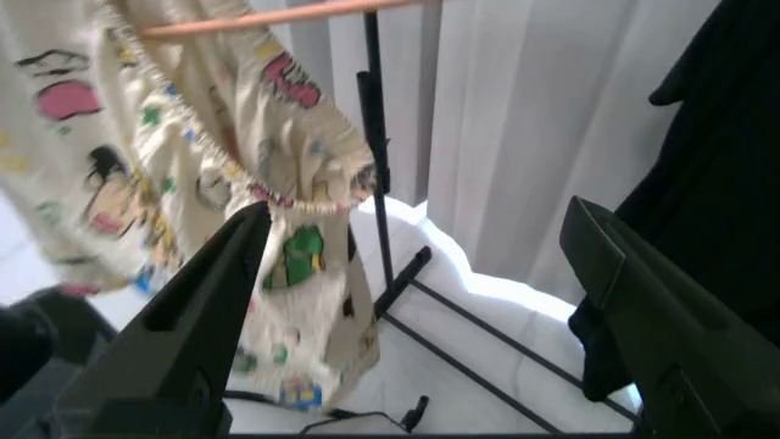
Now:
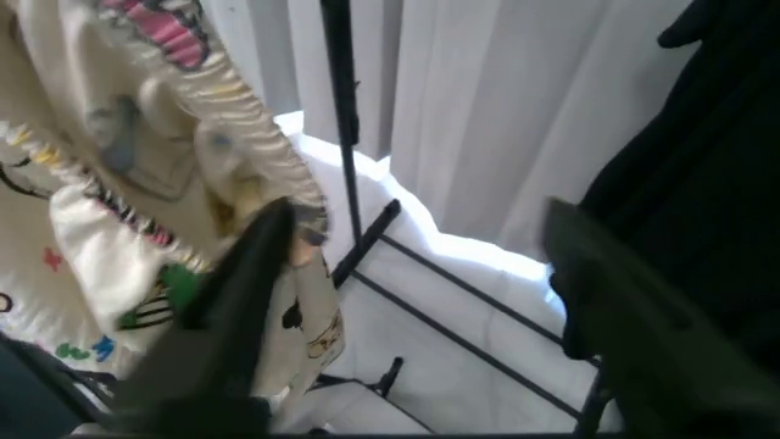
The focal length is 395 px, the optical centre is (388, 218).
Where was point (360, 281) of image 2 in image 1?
[390, 323]
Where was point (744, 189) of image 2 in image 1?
[718, 225]
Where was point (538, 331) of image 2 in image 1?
[564, 377]
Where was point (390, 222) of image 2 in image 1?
[422, 267]
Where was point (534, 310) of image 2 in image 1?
[562, 357]
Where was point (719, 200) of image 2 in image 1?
[701, 236]
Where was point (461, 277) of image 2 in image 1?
[489, 321]
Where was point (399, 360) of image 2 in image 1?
[424, 399]
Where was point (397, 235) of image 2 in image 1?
[429, 279]
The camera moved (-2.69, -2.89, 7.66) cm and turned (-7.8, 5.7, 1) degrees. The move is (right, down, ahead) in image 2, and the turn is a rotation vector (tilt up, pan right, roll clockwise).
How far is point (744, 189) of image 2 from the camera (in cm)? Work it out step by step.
In image 1: (718, 225)
Lens distortion: small
Corrected for the turn = (718, 225) rotated by (7.8, -5.7, -1) degrees = (658, 167)
Parallax in x = 658 - 744 = -86 px
Pixels from centre = 658 - 388 = 270 px
Depth = (focal length * move right - pixels from centre * move ahead) / parallax = (395 * (-2.69) - 270 * 7.66) / (-86) = (-1062.55 - 2068.2) / (-86) = -3130.75 / (-86) = 36.4 cm
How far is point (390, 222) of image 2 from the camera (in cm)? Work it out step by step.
In image 1: (422, 267)
Lens distortion: small
Corrected for the turn = (422, 267) rotated by (7.8, -5.7, -1) degrees = (383, 213)
Parallax in y = 213 - 222 = -9 px, too small to triangulate
Estimated depth ~ 119.0 cm
